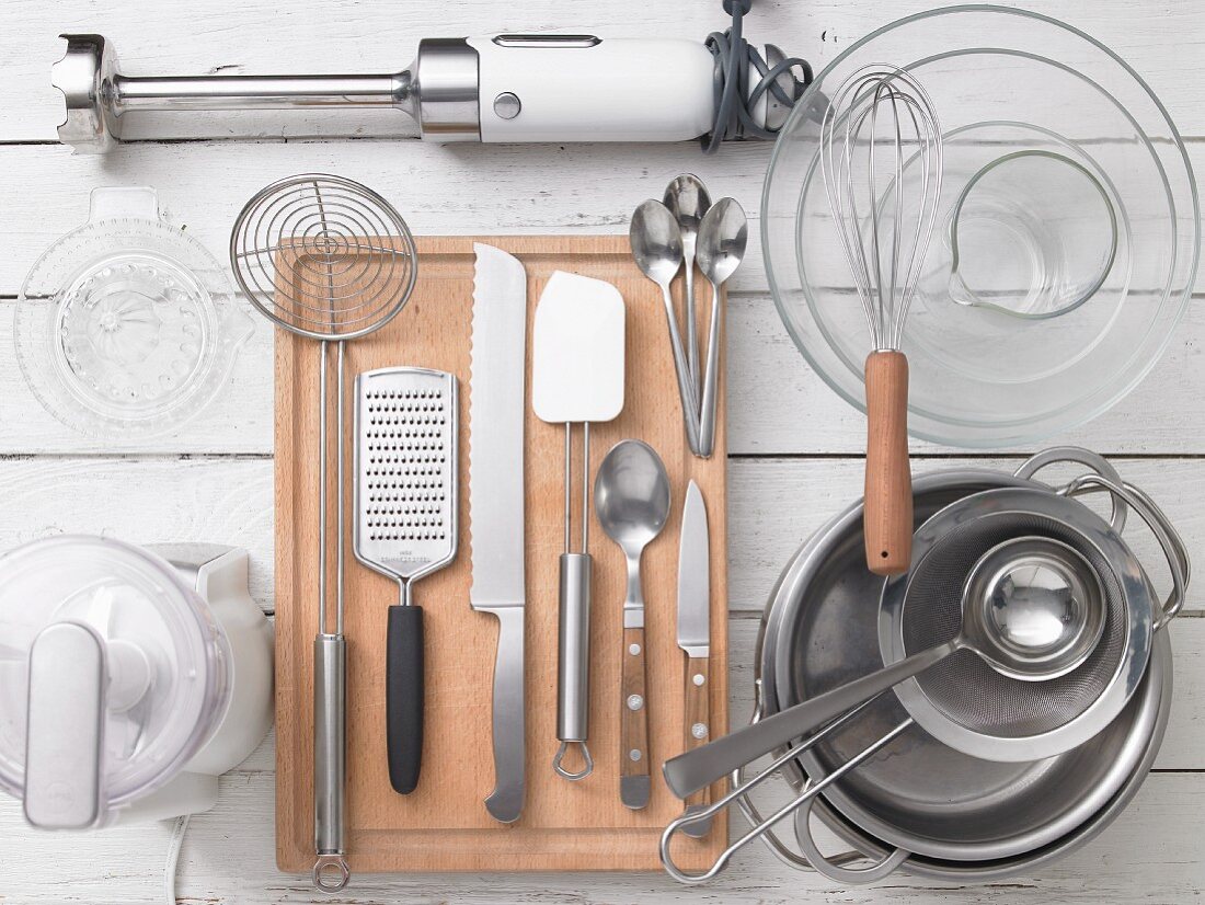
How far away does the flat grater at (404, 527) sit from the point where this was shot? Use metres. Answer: 0.807
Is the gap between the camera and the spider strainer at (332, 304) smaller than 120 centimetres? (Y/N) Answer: Y
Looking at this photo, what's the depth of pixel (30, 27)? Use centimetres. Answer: 84.4
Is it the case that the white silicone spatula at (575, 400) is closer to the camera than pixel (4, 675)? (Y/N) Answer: N
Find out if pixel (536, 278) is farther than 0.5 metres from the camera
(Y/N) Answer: Y
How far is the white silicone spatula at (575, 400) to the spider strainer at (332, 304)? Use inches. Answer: 5.8
